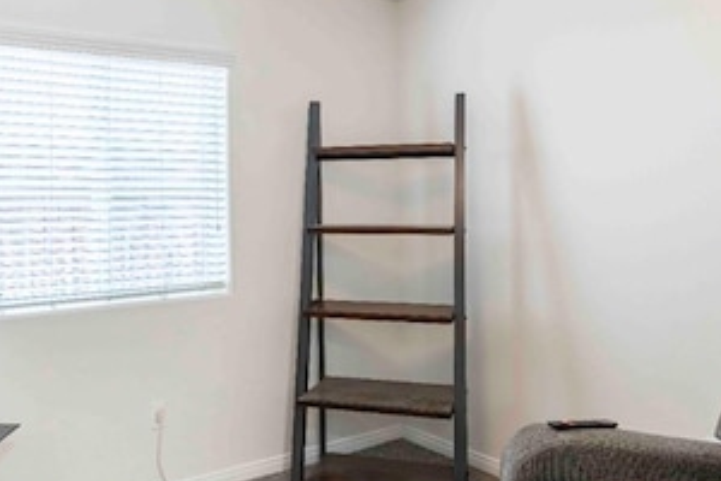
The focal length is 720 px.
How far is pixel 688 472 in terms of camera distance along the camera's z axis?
2.06 m

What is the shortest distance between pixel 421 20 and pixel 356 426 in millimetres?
2159

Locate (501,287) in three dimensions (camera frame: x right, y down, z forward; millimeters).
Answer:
(646, 225, 3484)

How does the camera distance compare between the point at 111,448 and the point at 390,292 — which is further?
the point at 390,292

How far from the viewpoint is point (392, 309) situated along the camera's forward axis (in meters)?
3.27

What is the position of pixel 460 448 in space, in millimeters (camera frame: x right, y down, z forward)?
(395, 859, 2997)

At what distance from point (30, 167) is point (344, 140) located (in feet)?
5.25

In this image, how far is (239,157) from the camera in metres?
3.30

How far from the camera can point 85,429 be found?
2835mm

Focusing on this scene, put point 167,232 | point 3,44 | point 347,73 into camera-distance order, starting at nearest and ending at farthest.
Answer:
point 3,44, point 167,232, point 347,73

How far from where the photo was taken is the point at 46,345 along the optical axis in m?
2.73

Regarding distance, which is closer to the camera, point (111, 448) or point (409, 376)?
point (111, 448)

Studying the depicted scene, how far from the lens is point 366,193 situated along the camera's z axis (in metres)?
3.80

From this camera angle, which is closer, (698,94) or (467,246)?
(698,94)

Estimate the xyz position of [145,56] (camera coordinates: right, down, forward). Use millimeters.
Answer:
(-931, -786, 3002)

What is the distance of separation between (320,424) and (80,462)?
1185mm

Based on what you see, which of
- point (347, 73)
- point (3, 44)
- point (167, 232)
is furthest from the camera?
point (347, 73)

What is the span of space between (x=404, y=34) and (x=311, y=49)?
61 cm

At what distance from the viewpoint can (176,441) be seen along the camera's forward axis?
311 centimetres

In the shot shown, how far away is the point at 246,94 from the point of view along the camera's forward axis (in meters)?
3.33

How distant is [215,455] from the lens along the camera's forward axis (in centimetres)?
324

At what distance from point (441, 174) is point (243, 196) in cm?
104

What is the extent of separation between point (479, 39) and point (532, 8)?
0.31 m
